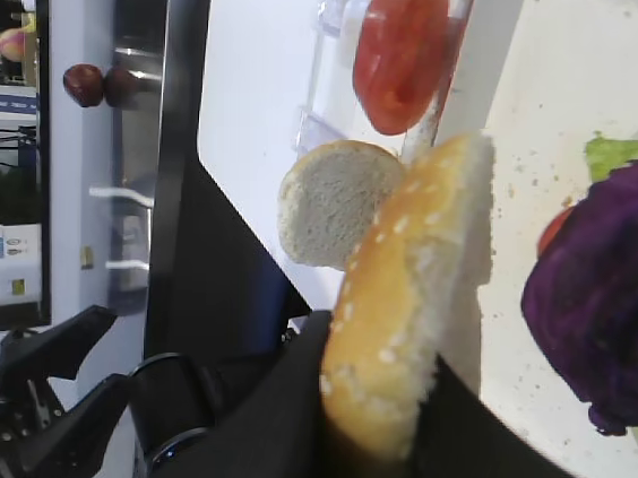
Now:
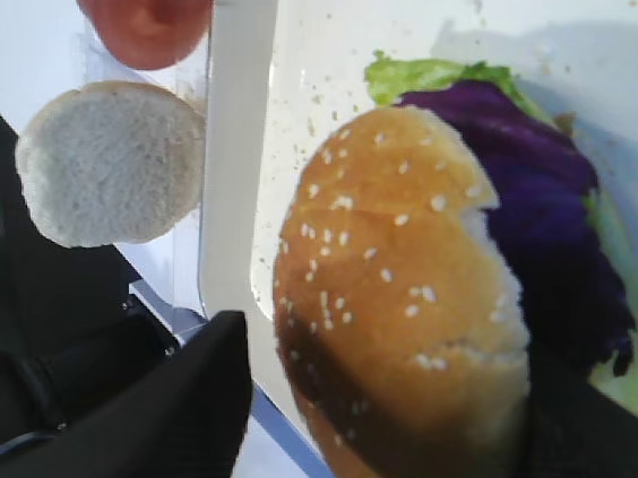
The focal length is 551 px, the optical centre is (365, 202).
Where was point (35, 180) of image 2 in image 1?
[290, 207]
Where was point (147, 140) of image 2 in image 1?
[368, 188]
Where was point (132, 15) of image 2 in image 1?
[386, 94]
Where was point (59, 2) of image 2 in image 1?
[288, 81]
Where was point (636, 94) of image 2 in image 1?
out of view
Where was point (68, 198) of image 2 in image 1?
[306, 224]
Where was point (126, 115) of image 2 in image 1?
[359, 167]
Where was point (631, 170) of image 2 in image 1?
out of view
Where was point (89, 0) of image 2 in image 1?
[366, 82]
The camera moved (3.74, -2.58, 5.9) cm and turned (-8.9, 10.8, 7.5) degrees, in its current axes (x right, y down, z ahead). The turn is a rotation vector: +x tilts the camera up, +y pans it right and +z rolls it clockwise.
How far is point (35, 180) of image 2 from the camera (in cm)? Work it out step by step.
Match in image 1: (290, 207)
Lens distortion: small
Corrected for the turn = (290, 207) rotated by (8.9, -10.8, -7.5) degrees = (175, 137)
Shift in x = 175 − 35 = 140 px
Pixels from centre = 175 − 365 = -190 px
Depth = (focal length × move right − pixels from centre × move ahead) ÷ shift = (551 × 3.74 − (-190) × 5.9) ÷ 140 = (2060.74 − (-1121)) ÷ 140 = 3181.74 ÷ 140 = 22.7 cm
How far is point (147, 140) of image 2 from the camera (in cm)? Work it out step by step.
Match in image 1: (368, 188)
Lens distortion: small
Corrected for the turn = (368, 188) rotated by (8.9, -10.8, -7.5) degrees = (255, 107)
Shift in x = 255 − 147 = 108 px
Pixels from centre = 255 − 365 = -110 px
Depth = (focal length × move right − pixels from centre × move ahead) ÷ shift = (551 × 3.74 − (-110) × 5.9) ÷ 108 = (2060.74 − (-649)) ÷ 108 = 2709.74 ÷ 108 = 25.1 cm
